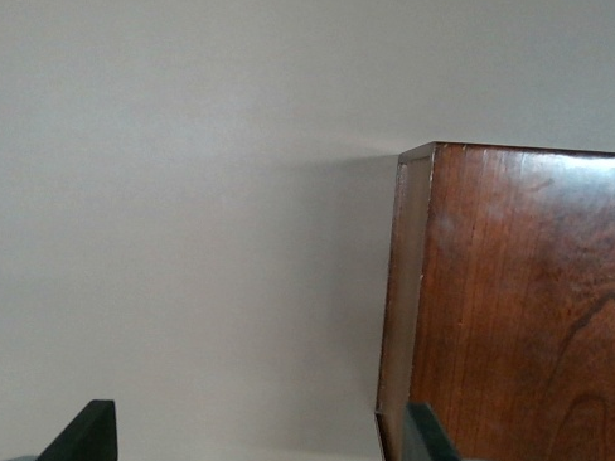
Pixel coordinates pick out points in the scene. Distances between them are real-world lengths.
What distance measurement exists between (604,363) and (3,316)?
2.360 ft

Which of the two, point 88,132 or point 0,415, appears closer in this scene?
point 88,132

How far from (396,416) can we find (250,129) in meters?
0.379

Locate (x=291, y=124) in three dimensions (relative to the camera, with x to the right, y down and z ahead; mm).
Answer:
(-20, -134, 618)

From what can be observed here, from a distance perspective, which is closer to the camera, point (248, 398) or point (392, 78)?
point (392, 78)

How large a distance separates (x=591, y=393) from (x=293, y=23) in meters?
0.509

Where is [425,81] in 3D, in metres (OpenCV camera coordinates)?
(0.144, -0.182, 0.606)

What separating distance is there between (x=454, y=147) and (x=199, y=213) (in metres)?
0.350

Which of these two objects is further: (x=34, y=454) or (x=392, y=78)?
(x=34, y=454)

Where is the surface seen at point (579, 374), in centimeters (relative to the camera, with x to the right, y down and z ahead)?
(23.2, 12.3, 41.9)

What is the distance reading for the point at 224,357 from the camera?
0.652 m

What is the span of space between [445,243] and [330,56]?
1.019 ft

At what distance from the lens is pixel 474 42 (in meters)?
0.599

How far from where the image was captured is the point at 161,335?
0.653 meters

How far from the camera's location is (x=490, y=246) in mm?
412

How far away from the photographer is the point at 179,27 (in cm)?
61.2

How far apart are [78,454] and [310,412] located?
1.871 feet

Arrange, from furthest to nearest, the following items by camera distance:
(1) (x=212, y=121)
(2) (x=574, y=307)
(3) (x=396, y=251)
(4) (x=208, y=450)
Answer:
(4) (x=208, y=450) → (1) (x=212, y=121) → (3) (x=396, y=251) → (2) (x=574, y=307)

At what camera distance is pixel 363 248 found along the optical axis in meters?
0.629

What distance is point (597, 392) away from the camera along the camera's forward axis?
0.420 metres

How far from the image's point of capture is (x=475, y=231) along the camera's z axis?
41.1 centimetres

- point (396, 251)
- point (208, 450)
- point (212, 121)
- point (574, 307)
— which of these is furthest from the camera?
point (208, 450)

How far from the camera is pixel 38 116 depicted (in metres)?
0.631
